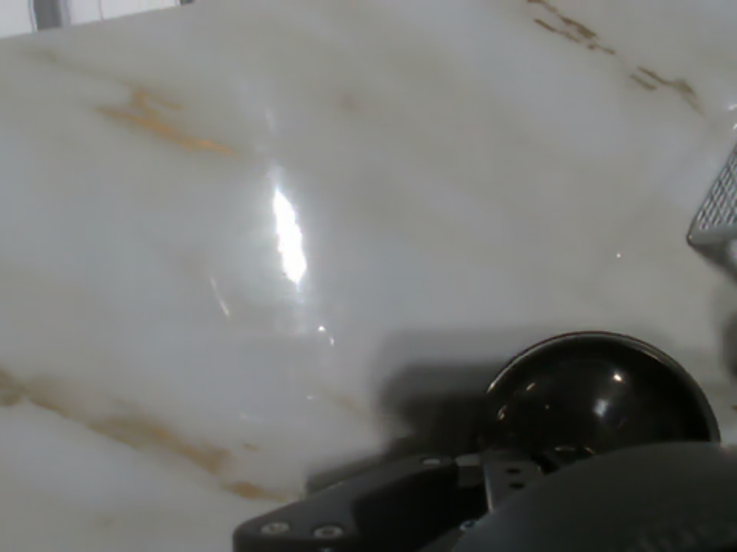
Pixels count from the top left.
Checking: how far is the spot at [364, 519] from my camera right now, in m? About 0.117 m.
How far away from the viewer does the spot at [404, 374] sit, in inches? About 8.6 in.
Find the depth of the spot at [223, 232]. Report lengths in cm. About 21.8 cm.
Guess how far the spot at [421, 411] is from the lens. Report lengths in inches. About 8.6 in.
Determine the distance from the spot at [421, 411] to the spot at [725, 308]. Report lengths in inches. About 4.1 in.
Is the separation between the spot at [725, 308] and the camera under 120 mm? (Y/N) N.
